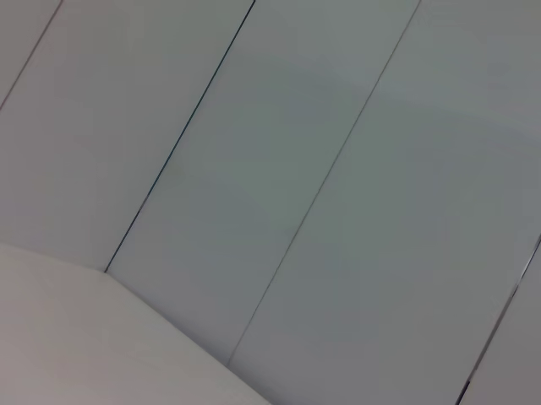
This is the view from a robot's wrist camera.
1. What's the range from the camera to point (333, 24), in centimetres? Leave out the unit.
114.0
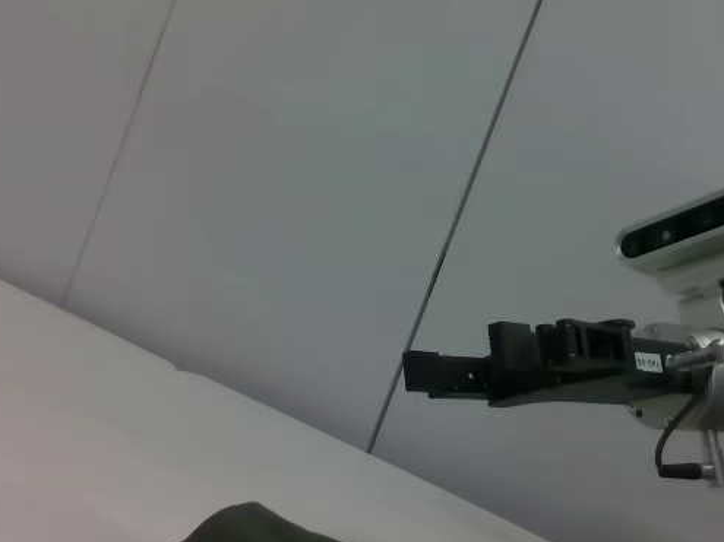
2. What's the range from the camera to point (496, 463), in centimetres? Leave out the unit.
85.8
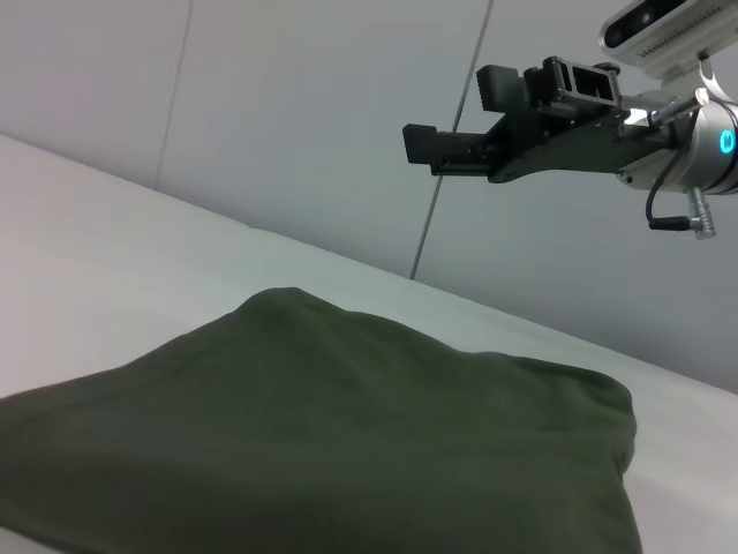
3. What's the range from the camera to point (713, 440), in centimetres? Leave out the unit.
53.1
